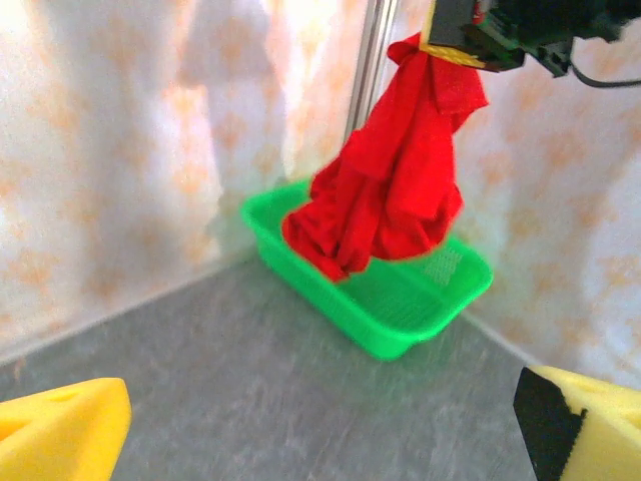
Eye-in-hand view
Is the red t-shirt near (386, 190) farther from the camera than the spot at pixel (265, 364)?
No
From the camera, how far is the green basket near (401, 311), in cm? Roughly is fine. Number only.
64
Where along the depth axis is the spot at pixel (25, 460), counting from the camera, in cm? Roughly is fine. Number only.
6
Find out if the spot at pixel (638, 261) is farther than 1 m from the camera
No
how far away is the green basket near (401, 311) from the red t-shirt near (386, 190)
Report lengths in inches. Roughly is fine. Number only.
11
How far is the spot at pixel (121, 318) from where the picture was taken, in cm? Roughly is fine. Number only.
56
